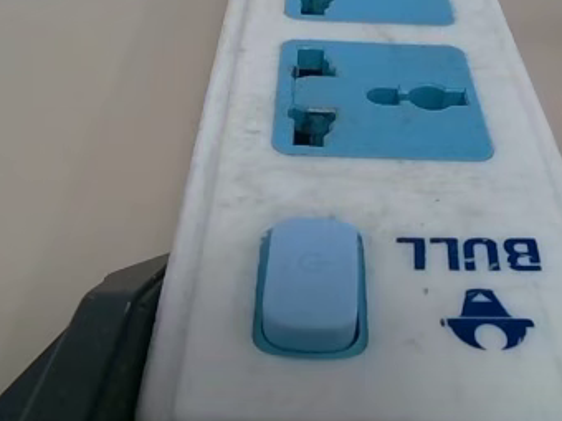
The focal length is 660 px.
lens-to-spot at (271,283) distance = 0.072 meters
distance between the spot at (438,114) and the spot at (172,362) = 0.056 meters
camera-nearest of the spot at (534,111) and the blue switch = the blue switch
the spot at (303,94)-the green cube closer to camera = can't see any green cube
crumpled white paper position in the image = not in view
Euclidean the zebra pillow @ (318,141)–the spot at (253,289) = not found
